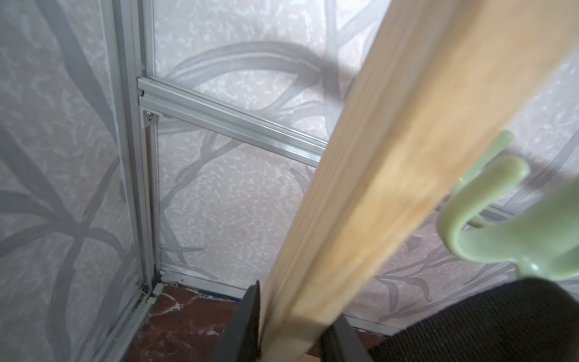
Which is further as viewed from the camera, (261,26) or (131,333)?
(131,333)

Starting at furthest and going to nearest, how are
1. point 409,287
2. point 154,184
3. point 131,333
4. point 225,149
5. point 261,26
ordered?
1. point 409,287
2. point 131,333
3. point 154,184
4. point 225,149
5. point 261,26

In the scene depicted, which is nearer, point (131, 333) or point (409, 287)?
point (131, 333)

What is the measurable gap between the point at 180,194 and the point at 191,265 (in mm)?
195

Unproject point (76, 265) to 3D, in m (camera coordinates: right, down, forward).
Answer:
(-0.281, 0.106, 0.269)

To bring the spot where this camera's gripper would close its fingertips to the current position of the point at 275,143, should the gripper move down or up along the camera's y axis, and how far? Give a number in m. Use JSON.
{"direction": "up", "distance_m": 0.096}

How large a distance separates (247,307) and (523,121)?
40.6 cm

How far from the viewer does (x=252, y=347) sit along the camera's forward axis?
76 mm

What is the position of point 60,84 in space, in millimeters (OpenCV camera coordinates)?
(-210, -83, 187)

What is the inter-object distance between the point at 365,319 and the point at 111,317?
1.905ft

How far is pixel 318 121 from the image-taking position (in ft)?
0.936

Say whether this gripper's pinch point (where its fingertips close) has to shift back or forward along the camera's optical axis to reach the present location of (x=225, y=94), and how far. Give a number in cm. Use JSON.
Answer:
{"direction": "forward", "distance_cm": 17.4}

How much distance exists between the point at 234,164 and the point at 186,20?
177 millimetres

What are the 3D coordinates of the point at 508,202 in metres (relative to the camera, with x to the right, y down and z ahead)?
(0.372, 0.035, 0.342)

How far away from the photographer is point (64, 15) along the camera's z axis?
0.174 m

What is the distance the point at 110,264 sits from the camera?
1.113 feet

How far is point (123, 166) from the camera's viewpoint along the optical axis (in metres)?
0.293

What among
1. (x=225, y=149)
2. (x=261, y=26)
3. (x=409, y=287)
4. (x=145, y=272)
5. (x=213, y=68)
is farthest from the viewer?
(x=409, y=287)

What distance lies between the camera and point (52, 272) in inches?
9.30

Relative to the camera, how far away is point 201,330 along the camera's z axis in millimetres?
402

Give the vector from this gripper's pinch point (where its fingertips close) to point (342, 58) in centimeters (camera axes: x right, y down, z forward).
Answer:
(6.6, -18.8, 15.0)

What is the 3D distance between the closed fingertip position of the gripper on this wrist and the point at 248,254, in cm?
37.0

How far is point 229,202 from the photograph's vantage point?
367 millimetres

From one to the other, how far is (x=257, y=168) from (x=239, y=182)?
0.142 ft

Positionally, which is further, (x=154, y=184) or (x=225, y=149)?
(x=154, y=184)

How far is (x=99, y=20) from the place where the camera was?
0.661ft

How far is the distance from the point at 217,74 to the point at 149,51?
0.256ft
